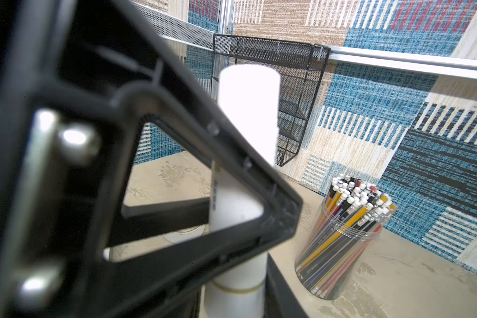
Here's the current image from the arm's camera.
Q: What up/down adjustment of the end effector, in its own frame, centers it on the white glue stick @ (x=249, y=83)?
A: 8.1 centimetres up.
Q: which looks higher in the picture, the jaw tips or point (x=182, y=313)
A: The jaw tips.
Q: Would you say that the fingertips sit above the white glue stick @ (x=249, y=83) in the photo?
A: No.
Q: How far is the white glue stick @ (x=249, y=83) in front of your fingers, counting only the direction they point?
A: 0.7 centimetres forward.
